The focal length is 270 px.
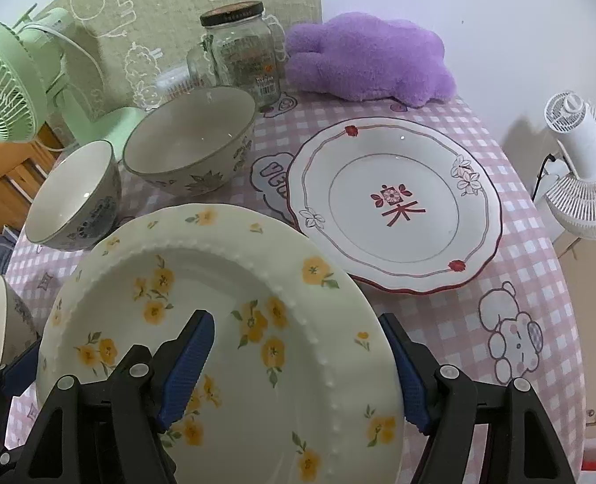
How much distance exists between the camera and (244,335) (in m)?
0.120

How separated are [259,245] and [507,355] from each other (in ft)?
0.652

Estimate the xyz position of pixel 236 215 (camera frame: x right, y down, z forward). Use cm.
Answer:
(-2.9, -1.2, 12.6)

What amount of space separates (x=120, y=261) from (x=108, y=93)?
41.9cm

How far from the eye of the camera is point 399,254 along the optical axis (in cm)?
20.0

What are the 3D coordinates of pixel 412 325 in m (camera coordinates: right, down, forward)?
(0.080, 0.058, 0.173)

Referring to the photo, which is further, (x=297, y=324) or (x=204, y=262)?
(x=204, y=262)

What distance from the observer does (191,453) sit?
10.4cm

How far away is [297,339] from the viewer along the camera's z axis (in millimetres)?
98

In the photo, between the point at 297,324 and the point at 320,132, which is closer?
the point at 297,324

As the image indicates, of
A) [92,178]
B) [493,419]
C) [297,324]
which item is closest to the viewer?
[493,419]

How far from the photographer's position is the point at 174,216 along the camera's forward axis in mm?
133

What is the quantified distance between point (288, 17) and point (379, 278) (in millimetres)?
367

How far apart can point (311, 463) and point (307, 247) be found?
0.289 feet

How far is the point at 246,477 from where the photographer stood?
9.5cm

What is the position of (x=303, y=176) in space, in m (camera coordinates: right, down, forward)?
(0.004, -0.052, 0.211)

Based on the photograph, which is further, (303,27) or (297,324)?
(303,27)

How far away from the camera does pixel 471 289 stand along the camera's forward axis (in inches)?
7.09

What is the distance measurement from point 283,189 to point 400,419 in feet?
0.682

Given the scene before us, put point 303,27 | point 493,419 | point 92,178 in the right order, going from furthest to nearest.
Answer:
point 303,27 > point 92,178 > point 493,419

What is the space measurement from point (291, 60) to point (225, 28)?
0.343ft

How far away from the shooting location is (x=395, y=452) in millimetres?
67

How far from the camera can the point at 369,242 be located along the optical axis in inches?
8.16
